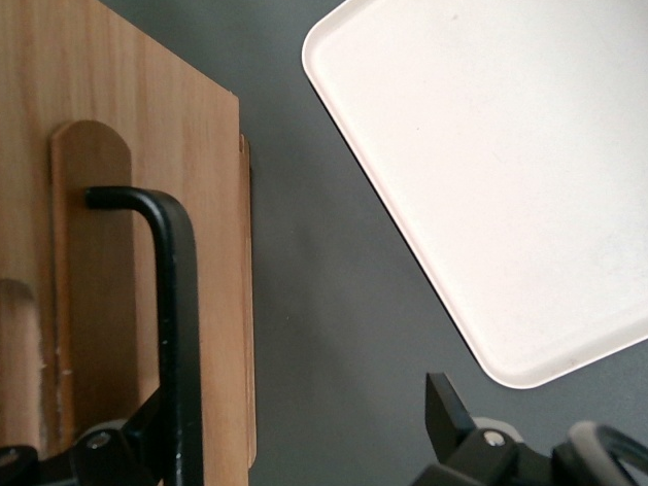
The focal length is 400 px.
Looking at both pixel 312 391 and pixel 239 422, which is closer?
pixel 239 422

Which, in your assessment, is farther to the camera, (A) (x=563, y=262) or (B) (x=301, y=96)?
(B) (x=301, y=96)

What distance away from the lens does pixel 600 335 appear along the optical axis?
1.077 ft

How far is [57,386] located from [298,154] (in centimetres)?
31.1

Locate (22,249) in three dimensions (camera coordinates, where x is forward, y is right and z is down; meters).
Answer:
(0.114, -0.087, 0.002)

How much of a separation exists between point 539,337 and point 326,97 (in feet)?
0.961

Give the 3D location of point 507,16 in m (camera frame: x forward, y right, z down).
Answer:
(0.336, 0.158, -0.195)

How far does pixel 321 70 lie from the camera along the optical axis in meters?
0.382

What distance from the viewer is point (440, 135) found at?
0.356m

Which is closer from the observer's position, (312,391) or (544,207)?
(544,207)

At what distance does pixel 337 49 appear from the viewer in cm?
37.8

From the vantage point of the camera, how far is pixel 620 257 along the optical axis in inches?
12.66

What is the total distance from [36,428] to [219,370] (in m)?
0.093

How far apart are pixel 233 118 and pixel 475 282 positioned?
247 millimetres

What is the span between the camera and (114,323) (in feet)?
0.459

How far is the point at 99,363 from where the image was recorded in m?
0.132

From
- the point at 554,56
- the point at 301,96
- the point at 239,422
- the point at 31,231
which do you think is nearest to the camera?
the point at 31,231

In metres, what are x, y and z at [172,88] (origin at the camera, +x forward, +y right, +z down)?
(0.187, -0.071, -0.073)

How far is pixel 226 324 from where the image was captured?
0.214 metres

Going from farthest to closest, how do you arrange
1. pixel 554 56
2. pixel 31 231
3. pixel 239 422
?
pixel 554 56 > pixel 239 422 > pixel 31 231

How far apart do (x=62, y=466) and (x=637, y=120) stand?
1.356 feet

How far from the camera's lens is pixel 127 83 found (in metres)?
0.158

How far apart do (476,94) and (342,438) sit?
352 mm
